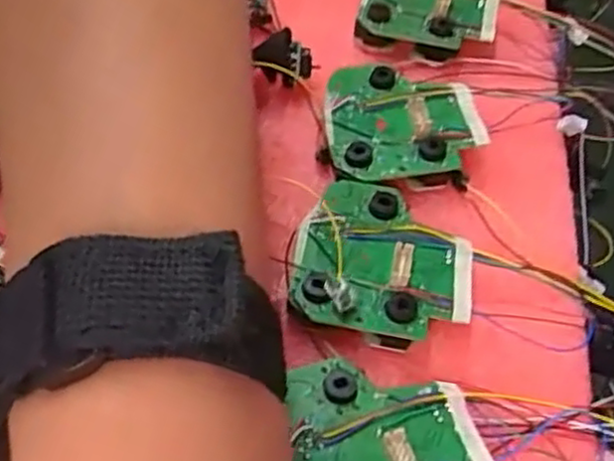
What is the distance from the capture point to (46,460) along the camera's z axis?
0.12 metres

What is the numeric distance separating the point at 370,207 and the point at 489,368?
6.2cm

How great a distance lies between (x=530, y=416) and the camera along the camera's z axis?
0.20 m

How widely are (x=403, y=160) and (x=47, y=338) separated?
0.495 ft

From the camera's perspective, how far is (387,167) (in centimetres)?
24.2

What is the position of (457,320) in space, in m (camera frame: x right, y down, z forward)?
(0.044, 0.026, 0.212)

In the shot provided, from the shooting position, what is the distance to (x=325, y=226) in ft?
0.74

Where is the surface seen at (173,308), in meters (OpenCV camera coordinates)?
(-0.023, 0.013, 0.121)

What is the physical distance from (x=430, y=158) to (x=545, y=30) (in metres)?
0.10

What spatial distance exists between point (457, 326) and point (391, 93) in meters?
0.09

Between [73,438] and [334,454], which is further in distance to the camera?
[334,454]

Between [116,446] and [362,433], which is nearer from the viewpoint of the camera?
[116,446]

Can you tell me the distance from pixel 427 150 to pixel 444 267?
4.4 cm

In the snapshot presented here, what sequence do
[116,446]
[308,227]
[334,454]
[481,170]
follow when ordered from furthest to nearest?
[481,170], [308,227], [334,454], [116,446]

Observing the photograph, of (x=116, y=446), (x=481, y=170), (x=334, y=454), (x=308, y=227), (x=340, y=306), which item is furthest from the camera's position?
(x=481, y=170)

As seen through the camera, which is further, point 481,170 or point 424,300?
point 481,170

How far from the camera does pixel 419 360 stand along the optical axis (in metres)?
0.21

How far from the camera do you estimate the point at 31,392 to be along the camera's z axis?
0.408ft

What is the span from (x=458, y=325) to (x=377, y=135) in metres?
0.07

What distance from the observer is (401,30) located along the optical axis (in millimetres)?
286

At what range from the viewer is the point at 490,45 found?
28.4cm

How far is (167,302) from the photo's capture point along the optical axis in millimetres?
122

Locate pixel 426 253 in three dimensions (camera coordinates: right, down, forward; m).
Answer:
(0.037, 0.007, 0.222)
